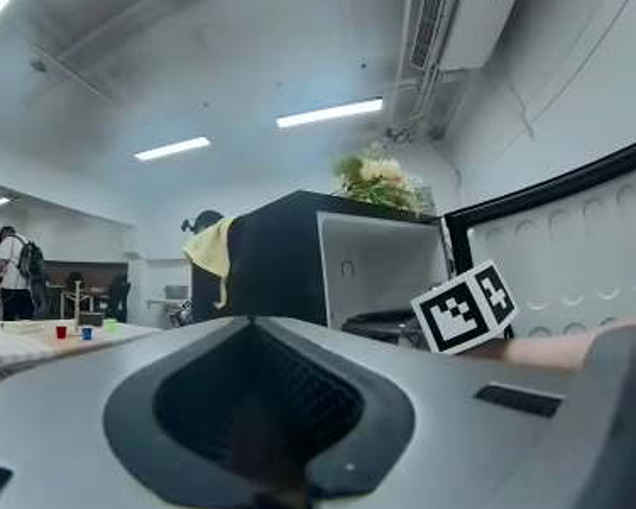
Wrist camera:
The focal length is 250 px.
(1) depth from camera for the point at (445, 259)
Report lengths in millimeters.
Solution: The camera is 529 mm from the point at (445, 259).
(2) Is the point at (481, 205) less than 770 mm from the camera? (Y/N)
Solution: Y.
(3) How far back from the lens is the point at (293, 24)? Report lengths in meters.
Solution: Roughly 1.893 m.
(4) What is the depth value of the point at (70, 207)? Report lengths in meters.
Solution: About 2.853 m.
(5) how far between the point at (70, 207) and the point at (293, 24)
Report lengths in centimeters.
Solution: It comes to 426.5 cm.
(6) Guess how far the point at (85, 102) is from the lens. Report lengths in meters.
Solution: I'd estimate 2.098 m.
